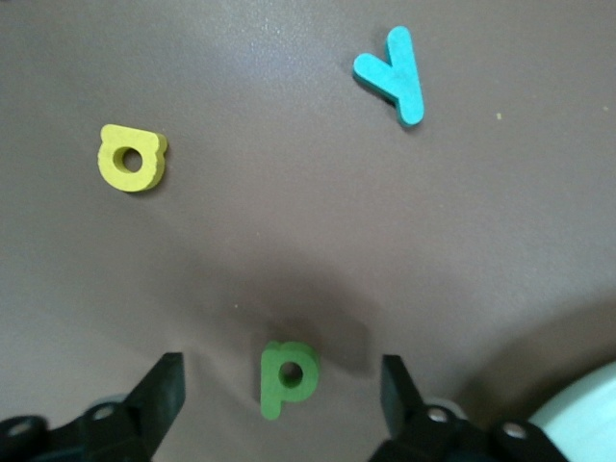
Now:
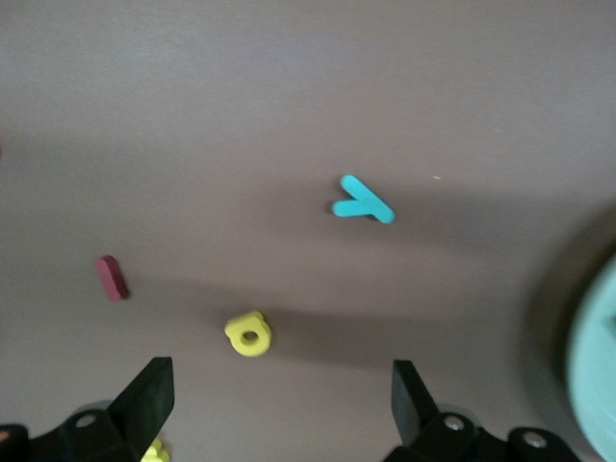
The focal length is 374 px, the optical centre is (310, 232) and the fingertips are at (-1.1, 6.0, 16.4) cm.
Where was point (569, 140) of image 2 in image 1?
out of view
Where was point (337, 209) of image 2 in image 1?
[361, 62]
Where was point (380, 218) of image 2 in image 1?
[404, 112]
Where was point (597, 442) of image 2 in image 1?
out of view
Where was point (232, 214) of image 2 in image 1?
out of view
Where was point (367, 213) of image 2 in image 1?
[392, 92]
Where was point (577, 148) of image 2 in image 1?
out of view
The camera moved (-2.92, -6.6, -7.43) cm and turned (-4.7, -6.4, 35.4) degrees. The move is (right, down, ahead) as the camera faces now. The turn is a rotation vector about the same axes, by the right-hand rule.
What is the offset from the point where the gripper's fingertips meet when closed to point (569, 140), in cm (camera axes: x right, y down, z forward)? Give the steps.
Same point in image 1: out of view, so can't triangulate
Depth ≈ 19.9 cm
Right of the camera ≈ 14.0 cm
Down from the camera ≈ -5.0 cm
Offset = (right, down, depth) - fingertips = (14.0, -5.0, 19.9) - (-1.1, 6.0, 16.4) = (15.1, -11.0, 3.5) cm
Between the fingers? no
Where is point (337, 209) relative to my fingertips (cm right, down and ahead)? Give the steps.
Same point in image 1: (361, 62)
Lens distortion: small
With the camera's turn undone = (361, 62) rotated by (4.7, 6.4, -35.4) degrees = (281, 13)
Parallax in y = 13 - 209 = -196 px
Pixels from centre = 13 - 232 = -219 px
Depth = (focal length · move down - pixels from centre · move ahead) / parallax = (374 · (-6.6) - (-219) · (-7.43)) / (-196) = (-2468.4 - 1627.17) / (-196) = -4095.57 / (-196) = 20.9 cm
Right of the camera = (x - centre x) · depth / focal length = (337 - 310) · 20.9 / 374 = 1.5 cm
Down from the camera = (y - centre y) · depth / focal length = (209 - 232) · 20.9 / 374 = -1.3 cm
Offset = (right, down, depth) - fingertips = (1.5, -1.3, 20.9) - (-1.1, 6.0, 16.4) = (2.6, -7.3, 4.5) cm
Between the fingers? no
